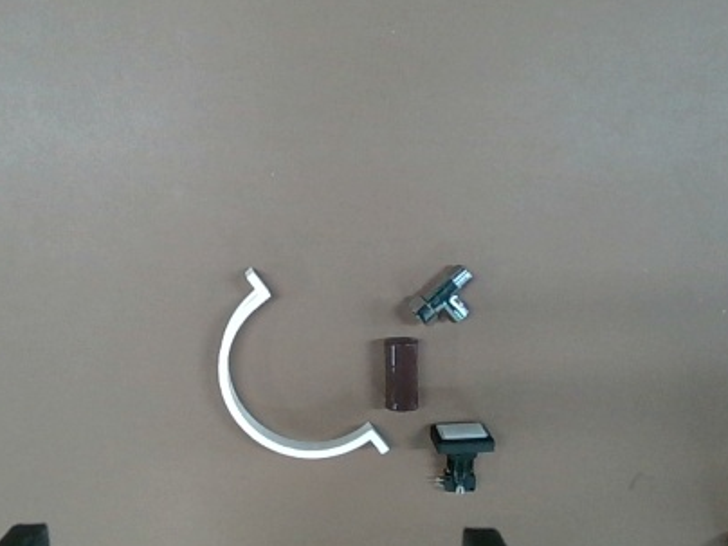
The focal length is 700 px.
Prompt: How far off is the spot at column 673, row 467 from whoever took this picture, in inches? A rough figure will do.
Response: Around 27in.

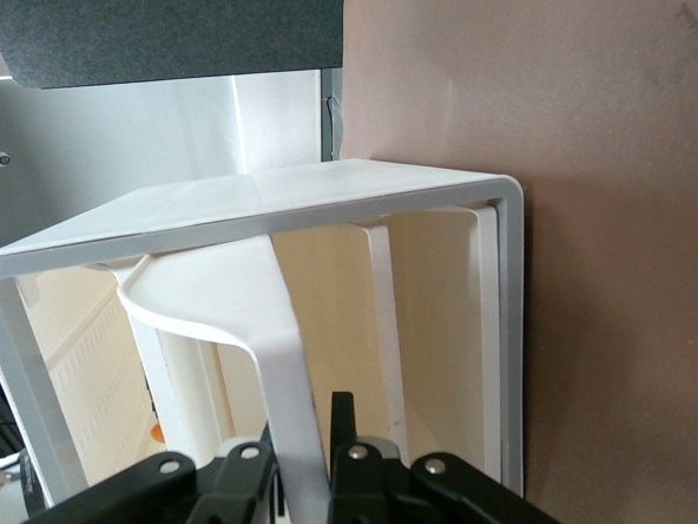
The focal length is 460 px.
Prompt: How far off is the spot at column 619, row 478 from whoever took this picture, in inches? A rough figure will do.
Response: Around 9in.

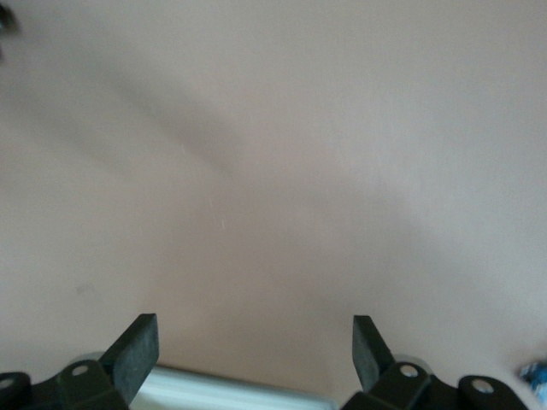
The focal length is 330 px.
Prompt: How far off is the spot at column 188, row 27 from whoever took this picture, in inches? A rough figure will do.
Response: Around 11in.

